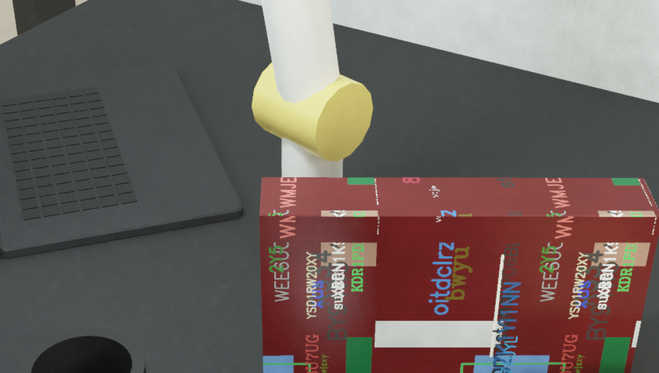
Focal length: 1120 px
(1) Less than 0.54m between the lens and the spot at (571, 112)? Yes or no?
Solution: No.
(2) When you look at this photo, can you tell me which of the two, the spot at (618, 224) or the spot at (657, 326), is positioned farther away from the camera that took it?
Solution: The spot at (657, 326).
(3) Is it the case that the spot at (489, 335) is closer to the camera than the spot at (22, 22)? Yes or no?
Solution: Yes.
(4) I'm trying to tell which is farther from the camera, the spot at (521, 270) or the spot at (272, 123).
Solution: The spot at (272, 123).
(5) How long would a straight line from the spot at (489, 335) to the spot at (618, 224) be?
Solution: 0.128m.
